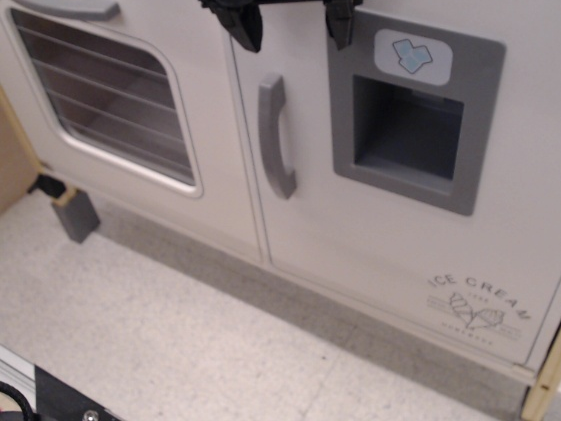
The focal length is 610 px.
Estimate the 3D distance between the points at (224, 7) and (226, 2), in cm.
0.3
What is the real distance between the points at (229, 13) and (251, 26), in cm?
2.9
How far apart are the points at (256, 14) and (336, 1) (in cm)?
7.4
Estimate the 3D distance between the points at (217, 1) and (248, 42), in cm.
3.8
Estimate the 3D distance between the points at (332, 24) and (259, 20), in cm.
6.4
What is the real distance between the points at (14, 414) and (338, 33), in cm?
25.6
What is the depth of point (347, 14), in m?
0.342
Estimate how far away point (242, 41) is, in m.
0.378
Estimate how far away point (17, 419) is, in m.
0.261
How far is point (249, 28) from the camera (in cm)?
37.5
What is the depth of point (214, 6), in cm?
34.8
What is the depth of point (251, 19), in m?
0.378
